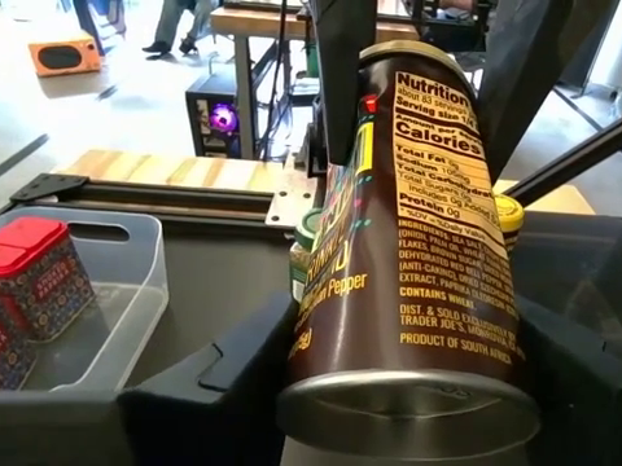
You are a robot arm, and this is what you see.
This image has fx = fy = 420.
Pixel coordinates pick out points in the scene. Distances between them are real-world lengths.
The distance from the spot at (x=174, y=23) to the spot at (x=442, y=228) is 13.9 feet.
The vector from the spot at (x=48, y=97) to the spot at (x=156, y=106) has a length of 2.6 feet.
The estimated distance from the spot at (x=548, y=132) to the spot at (x=410, y=196) is 11.2 feet.
The offset in depth of the spot at (x=548, y=132) relative to the spot at (x=442, y=228) is 9.3 feet.
Measured from the camera, the spot at (x=156, y=106) is 10.5 feet away.
Comparing how far the spot at (x=174, y=23) and the spot at (x=410, y=196) are from the camera, the farther is the spot at (x=174, y=23).
The spot at (x=48, y=97) lies at roughly 10.7 feet from the camera.
The spot at (x=188, y=66) appears at a camera distance of 12.8 feet.
